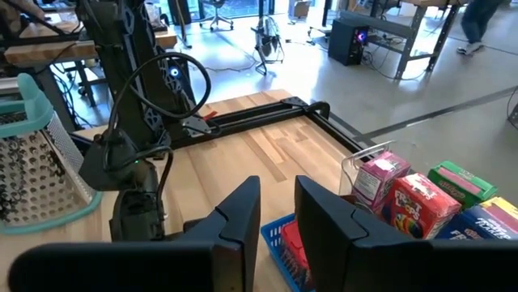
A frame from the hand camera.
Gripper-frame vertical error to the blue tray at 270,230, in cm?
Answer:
You'd move 20.2 centimetres down.
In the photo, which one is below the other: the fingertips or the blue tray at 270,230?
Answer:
The blue tray at 270,230 appears below the fingertips in the photo.
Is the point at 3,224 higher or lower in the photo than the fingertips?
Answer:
In the photo, the point at 3,224 appears lower than the fingertips.
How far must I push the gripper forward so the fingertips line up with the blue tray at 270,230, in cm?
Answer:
Around 22.7 centimetres to go.
